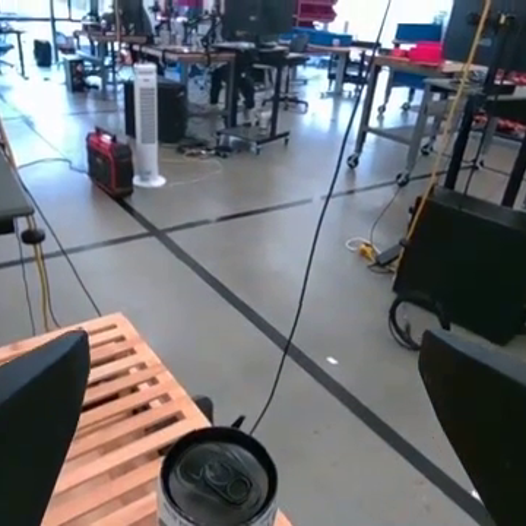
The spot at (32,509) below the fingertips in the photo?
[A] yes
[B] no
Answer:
A
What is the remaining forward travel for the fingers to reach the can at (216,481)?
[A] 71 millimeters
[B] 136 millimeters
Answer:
A
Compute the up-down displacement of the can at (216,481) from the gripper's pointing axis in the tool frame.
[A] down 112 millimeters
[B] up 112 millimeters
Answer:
A
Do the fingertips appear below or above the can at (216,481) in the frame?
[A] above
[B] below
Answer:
A
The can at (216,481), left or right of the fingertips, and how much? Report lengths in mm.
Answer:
Left 9 millimeters
